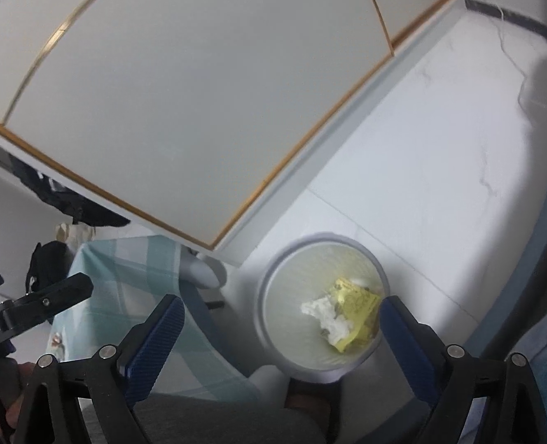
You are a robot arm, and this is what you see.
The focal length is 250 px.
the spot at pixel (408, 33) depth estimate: 57.7 cm
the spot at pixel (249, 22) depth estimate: 35.8 cm
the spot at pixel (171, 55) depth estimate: 33.0 cm
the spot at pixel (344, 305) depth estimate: 47.2 cm
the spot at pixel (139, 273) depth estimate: 46.0 cm
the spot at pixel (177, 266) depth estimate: 55.1 cm
